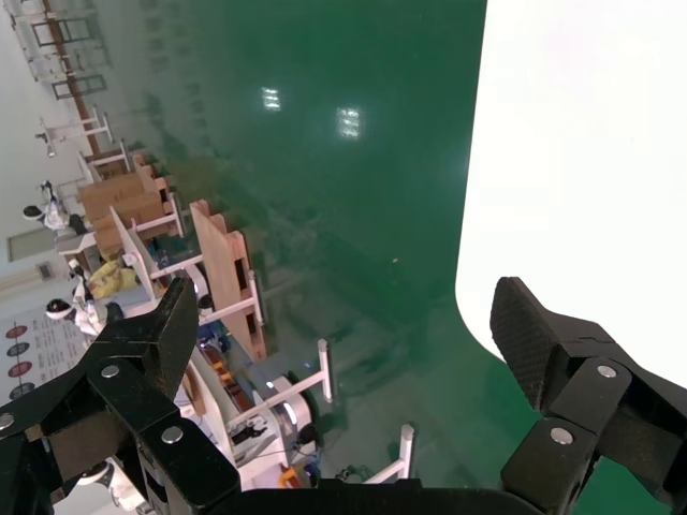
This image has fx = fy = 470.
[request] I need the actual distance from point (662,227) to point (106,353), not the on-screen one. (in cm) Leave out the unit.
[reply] 30.1
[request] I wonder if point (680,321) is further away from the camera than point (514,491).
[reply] Yes.
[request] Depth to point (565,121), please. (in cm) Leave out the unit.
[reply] 30.6
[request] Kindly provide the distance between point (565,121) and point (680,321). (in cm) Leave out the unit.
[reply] 14.2
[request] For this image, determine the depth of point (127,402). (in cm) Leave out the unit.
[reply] 9.3
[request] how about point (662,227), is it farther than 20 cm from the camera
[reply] Yes.
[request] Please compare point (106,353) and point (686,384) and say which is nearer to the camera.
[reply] point (106,353)
